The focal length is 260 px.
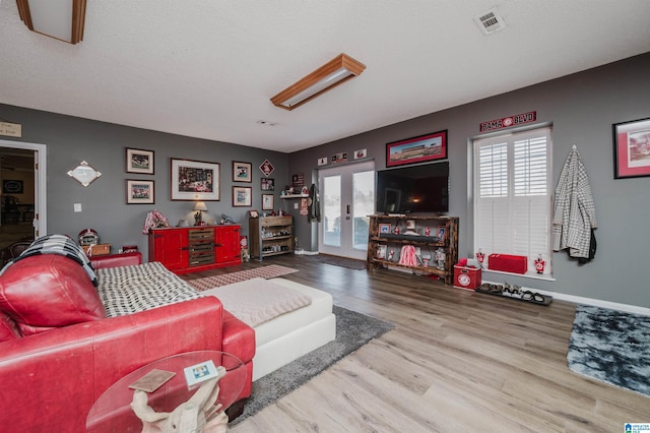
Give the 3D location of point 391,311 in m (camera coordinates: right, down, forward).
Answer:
(0.74, 1.05, 2.93)

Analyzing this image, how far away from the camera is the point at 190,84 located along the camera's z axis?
10.7 feet

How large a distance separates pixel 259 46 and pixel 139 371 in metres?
2.68

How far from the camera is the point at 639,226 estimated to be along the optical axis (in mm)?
2805

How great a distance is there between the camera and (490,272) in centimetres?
379

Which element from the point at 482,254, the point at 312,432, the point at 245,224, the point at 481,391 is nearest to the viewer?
the point at 312,432

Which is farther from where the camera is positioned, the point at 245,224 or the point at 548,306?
the point at 245,224

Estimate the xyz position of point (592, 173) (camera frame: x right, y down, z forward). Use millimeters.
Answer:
(3089, -498, 3049)

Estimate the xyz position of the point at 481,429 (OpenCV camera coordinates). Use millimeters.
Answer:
(824, 1117, 1387)

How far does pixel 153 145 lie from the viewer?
5066mm

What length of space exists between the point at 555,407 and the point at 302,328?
5.26ft

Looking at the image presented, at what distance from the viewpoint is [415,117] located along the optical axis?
14.9ft

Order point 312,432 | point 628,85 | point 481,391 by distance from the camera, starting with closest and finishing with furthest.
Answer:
1. point 312,432
2. point 481,391
3. point 628,85

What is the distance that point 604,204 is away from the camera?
2984 mm

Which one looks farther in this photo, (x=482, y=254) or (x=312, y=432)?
(x=482, y=254)

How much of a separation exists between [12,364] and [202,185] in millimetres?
5195

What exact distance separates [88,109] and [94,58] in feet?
6.02

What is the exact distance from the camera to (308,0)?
1963 mm

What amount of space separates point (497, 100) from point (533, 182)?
1.25 m

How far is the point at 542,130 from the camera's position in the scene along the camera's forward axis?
347 cm

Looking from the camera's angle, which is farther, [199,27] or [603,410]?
[199,27]

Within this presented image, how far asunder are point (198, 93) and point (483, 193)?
14.0ft

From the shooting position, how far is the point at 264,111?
4164mm
